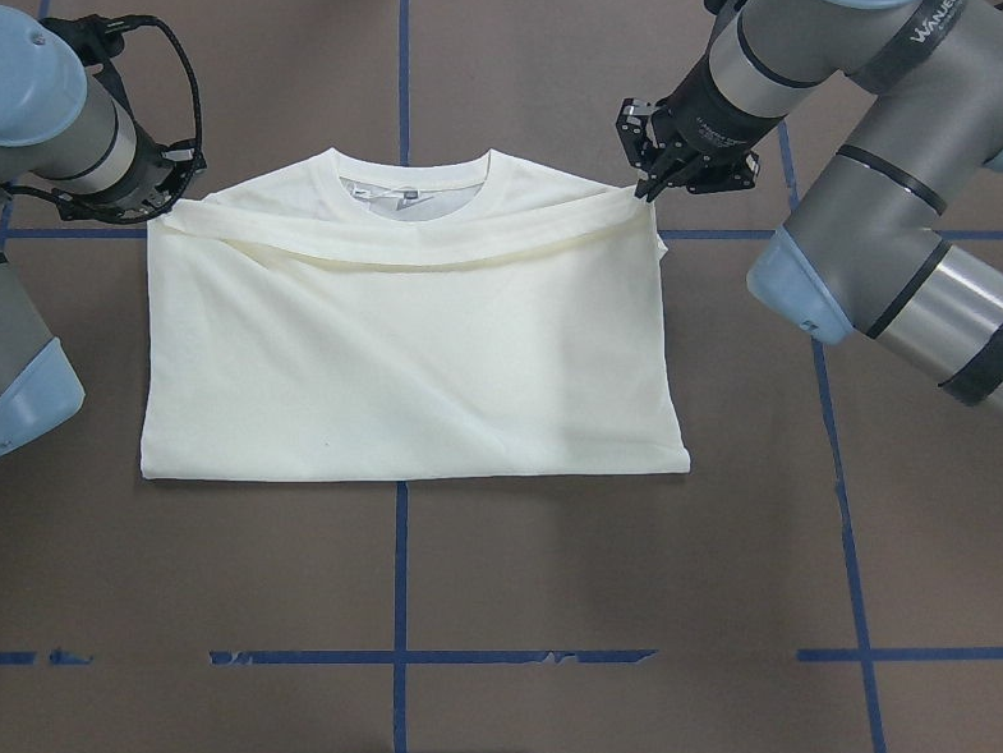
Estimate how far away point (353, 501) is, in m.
0.800
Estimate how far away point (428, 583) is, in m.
0.780
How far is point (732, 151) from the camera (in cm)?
67.8
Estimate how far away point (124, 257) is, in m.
0.889
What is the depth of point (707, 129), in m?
0.662
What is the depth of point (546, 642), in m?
0.761
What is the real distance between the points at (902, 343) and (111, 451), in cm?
64.9
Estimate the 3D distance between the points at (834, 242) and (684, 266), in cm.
33.5
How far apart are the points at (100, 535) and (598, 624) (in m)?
0.443
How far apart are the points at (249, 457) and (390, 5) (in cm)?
52.9
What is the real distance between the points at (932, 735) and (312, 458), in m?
0.568
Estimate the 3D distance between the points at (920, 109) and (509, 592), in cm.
48.7
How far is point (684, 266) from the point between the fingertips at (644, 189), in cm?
11.1
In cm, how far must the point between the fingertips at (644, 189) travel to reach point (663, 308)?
11.2
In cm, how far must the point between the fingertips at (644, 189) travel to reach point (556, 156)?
14.1
